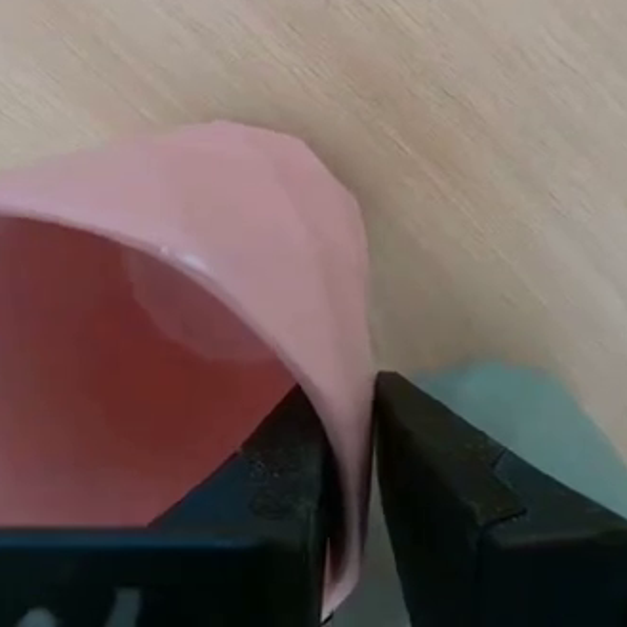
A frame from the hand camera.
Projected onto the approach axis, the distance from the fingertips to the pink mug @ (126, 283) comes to 5.8 cm.
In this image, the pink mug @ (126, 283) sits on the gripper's left.
